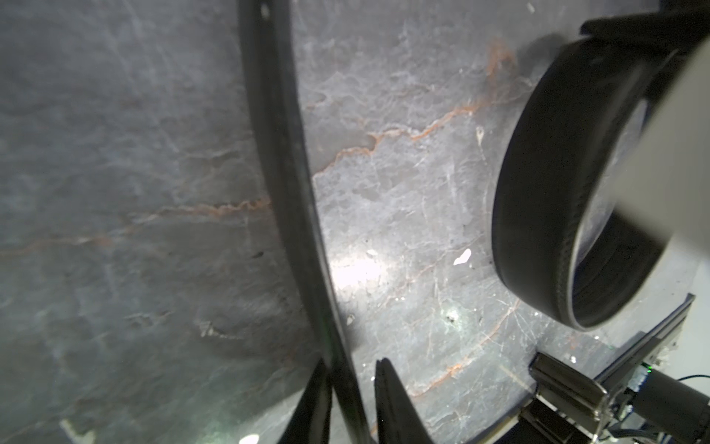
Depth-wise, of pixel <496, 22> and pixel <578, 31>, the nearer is pixel <496, 22>.
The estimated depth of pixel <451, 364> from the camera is 5.6 inches.
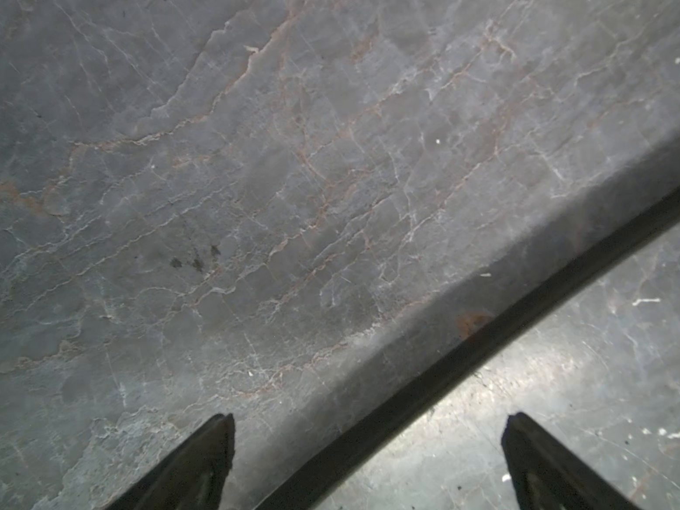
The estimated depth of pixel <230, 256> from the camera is 6.4 inches.
